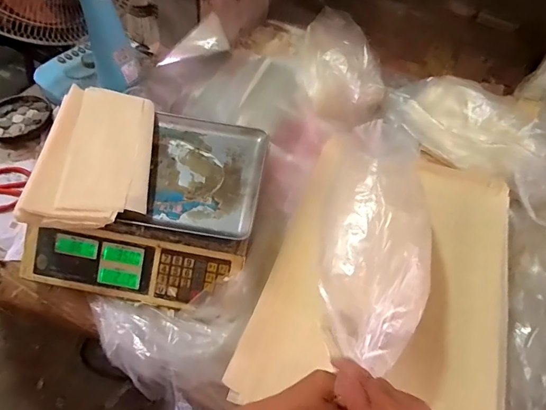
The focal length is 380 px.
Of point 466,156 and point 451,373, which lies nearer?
point 451,373

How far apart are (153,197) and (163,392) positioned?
27.4 cm

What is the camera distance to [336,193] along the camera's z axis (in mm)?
532

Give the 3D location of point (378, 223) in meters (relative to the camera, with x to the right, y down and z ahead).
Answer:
(0.130, 0.023, 0.470)

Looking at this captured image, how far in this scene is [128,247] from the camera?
1.866 ft

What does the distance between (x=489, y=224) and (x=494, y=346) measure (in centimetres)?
20.9

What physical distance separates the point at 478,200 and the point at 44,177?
701mm

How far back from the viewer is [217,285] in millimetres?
565

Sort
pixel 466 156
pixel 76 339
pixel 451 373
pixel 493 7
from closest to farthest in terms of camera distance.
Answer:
pixel 451 373 → pixel 466 156 → pixel 76 339 → pixel 493 7

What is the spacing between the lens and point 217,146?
66.0cm

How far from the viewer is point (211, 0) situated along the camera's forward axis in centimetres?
84.6

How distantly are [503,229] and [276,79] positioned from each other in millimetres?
588

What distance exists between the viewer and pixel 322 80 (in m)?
0.811

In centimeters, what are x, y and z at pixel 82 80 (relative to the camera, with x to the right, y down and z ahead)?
(-41.4, -27.1, 82.4)

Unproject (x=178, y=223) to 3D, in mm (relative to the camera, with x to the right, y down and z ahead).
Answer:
(-143, 28, 572)

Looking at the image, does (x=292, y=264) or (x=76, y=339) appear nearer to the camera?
(x=292, y=264)

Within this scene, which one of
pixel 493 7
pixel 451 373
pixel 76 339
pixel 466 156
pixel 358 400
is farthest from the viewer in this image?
pixel 493 7

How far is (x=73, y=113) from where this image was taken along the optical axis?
0.611 m

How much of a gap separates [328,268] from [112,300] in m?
0.330

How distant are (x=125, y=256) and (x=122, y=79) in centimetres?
40.5

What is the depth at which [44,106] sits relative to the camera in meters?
0.832

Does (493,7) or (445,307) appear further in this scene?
(493,7)

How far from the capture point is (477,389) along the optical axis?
1.616 ft
